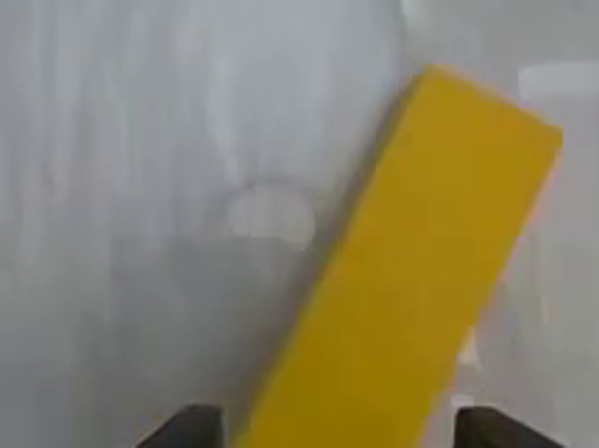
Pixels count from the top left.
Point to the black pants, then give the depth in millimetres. I can't spot any black pants.
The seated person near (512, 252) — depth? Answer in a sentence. I can't spot any seated person.
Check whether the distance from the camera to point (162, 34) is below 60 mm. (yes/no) no
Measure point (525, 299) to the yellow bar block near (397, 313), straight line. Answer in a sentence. Taking depth into account, point (525, 299) and the yellow bar block near (397, 313) are 28 mm apart.
